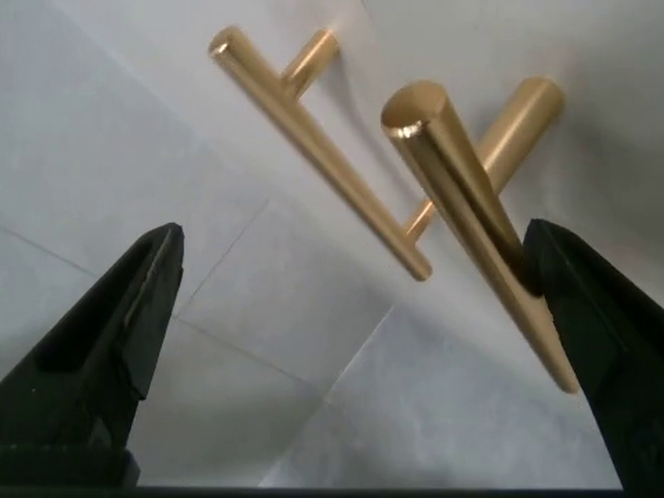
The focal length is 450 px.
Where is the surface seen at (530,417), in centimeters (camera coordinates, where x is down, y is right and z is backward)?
(24.5, 28.9, -66.5)

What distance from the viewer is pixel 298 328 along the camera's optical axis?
0.779 meters

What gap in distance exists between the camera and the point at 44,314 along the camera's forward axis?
544 mm

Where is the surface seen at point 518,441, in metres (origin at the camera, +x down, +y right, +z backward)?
(0.281, 0.270, -0.662)

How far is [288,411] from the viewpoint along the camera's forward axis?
0.848 m

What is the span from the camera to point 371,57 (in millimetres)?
164

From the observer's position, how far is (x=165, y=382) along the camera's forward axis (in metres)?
0.678

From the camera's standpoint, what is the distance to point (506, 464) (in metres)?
0.658

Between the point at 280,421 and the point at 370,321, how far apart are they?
25.1cm

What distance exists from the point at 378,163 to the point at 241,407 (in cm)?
64.6

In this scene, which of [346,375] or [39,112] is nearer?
[39,112]

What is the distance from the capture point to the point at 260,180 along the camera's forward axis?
0.605 metres

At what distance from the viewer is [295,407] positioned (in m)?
0.852

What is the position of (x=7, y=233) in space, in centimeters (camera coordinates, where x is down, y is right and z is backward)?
(-1.8, -35.9, -48.9)

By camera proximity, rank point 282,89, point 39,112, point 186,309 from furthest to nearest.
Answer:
point 186,309
point 39,112
point 282,89

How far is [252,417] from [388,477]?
253 mm

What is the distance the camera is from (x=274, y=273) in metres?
0.705

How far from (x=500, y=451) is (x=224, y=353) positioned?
44.0cm

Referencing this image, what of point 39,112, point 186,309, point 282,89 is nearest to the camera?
point 282,89

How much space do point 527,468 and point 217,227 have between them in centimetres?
54.9

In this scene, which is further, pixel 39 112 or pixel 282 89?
pixel 39 112

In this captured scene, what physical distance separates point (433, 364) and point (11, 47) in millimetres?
725
